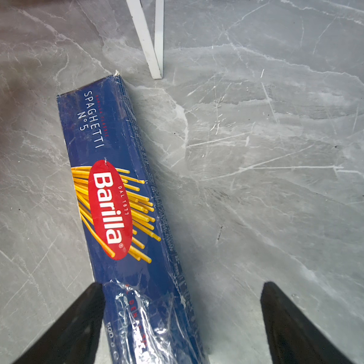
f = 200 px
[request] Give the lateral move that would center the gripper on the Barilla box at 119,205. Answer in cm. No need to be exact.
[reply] Left by 5 centimetres.
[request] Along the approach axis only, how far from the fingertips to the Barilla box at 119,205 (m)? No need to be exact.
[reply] Around 0.08 metres.
